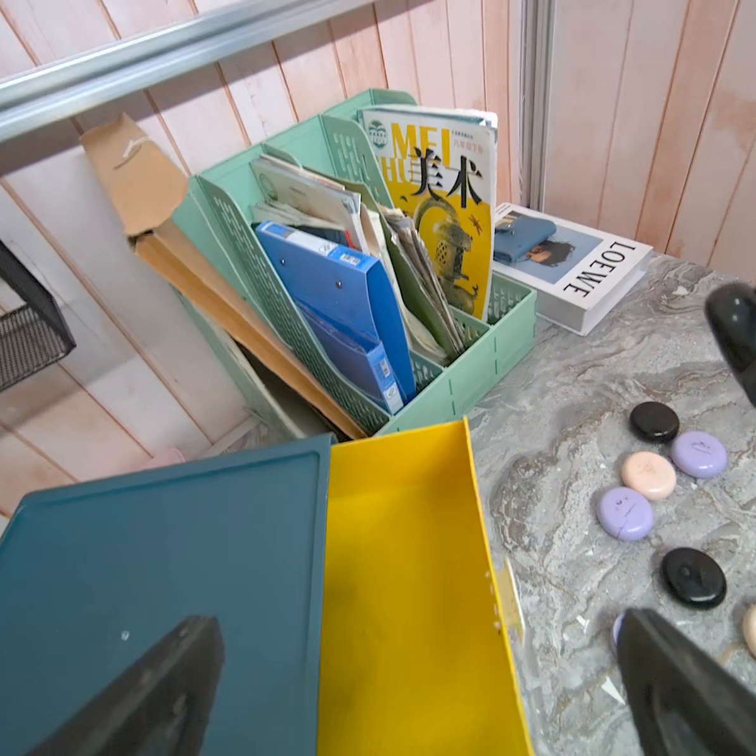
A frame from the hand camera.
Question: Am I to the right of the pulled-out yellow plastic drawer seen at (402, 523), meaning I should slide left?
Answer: yes

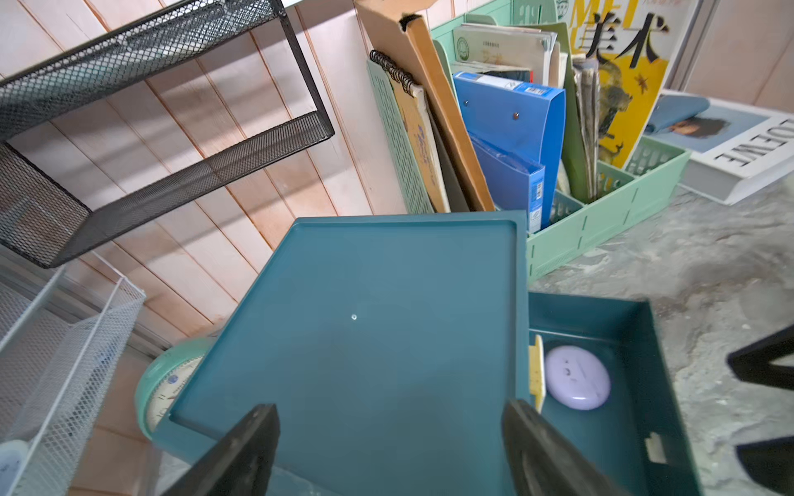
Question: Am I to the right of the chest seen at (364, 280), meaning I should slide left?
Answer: yes

